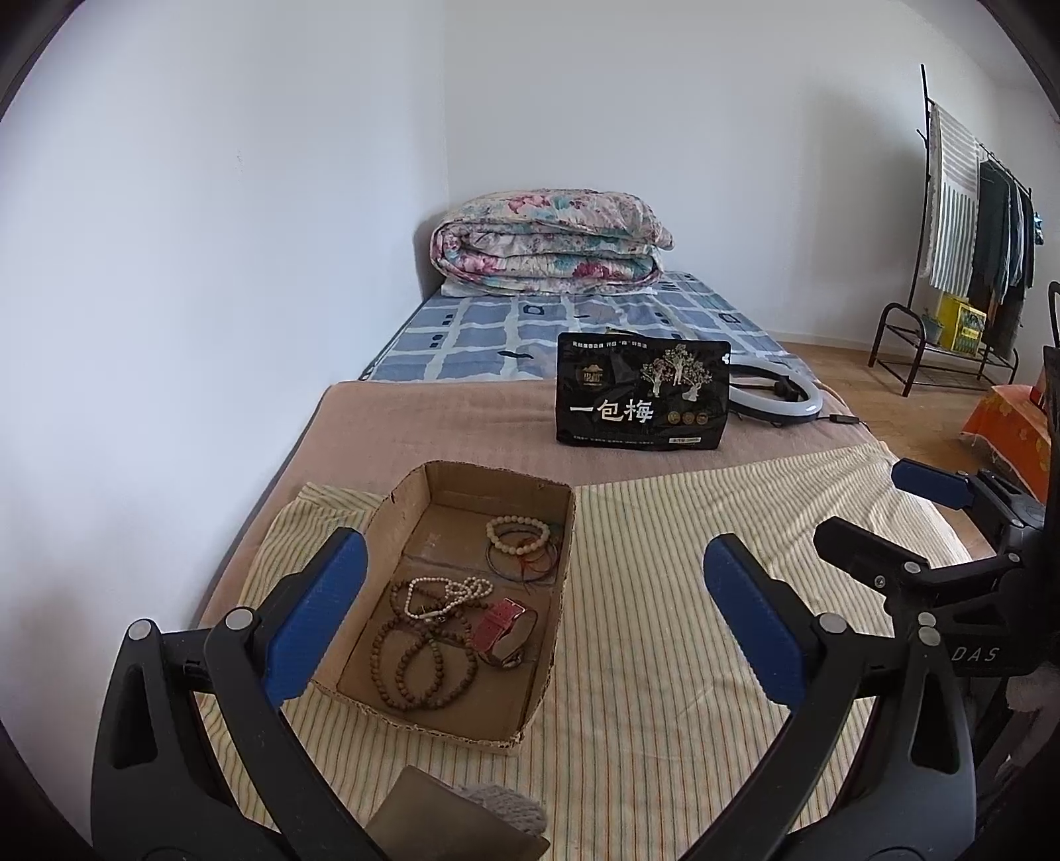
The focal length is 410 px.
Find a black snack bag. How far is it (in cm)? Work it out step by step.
Position in the image: (631, 390)
Edge pixels: (639, 448), (644, 337)
Size in pixels = √((644 - 639)² + (448 - 337)²) = 111 px
True size ≈ 14.8 cm
Depth = focal length × true size / size in pixels = 410 × 14.8 / 111 = 54.7 cm
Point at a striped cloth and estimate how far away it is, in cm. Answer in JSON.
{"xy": [653, 722], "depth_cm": 24.3}
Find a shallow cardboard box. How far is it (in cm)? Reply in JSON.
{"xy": [428, 530], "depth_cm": 40.9}
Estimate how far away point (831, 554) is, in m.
0.12
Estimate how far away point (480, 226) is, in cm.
109.3
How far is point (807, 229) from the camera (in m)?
1.48
